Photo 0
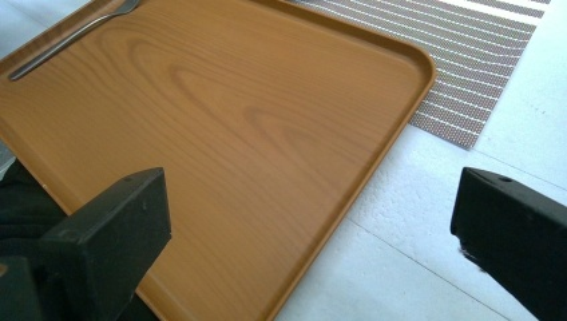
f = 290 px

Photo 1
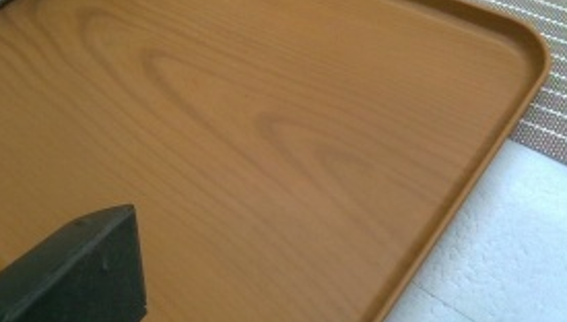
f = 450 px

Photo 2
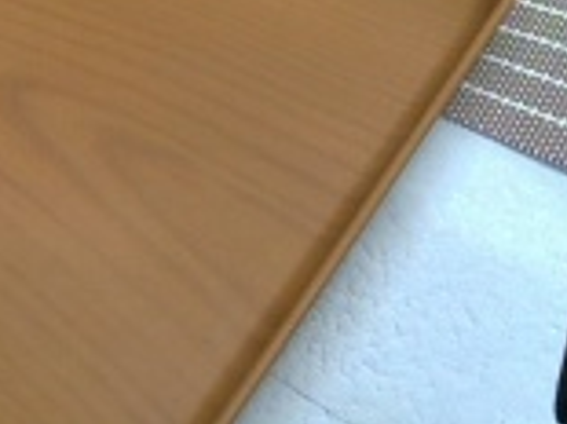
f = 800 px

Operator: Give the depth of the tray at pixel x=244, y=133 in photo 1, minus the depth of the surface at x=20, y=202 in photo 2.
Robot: 1.3 inches
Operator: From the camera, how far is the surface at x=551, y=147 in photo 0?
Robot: Around 7.7 inches
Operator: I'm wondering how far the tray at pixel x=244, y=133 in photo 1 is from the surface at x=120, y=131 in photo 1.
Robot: Around 2.8 inches
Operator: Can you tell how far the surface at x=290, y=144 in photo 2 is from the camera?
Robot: Around 8.7 inches
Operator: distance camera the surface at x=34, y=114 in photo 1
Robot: Around 10.9 inches
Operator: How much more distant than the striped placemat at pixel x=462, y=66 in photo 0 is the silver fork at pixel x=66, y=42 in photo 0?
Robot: Around 3.2 inches
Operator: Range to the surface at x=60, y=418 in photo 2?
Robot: Around 7.0 inches
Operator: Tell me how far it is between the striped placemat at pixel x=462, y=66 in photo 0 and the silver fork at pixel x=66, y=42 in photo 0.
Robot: Around 15.8 inches
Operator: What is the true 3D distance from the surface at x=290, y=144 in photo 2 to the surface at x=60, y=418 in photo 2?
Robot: Around 3.7 inches
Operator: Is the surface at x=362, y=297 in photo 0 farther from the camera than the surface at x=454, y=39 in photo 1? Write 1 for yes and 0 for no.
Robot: 0
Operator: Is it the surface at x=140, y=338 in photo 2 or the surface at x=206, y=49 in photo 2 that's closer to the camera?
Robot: The surface at x=140, y=338 in photo 2
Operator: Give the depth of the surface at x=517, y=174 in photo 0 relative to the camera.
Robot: Around 7.4 inches
